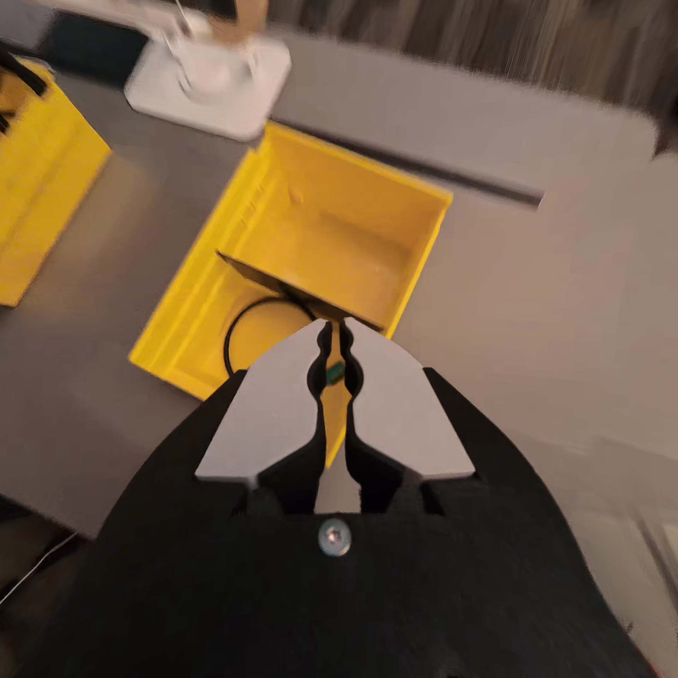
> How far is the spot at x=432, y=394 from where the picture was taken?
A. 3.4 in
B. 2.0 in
A. 3.4 in
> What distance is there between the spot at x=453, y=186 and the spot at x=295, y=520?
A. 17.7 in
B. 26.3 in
A. 17.7 in
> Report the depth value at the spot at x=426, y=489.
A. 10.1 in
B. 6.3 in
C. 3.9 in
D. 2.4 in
D. 2.4 in
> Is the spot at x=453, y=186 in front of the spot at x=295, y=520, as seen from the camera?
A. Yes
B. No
B. No
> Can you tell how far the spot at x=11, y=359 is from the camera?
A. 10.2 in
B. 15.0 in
B. 15.0 in
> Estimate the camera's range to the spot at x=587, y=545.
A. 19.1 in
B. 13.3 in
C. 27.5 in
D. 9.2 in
B. 13.3 in
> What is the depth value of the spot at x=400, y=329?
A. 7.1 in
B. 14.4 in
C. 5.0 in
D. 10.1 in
B. 14.4 in
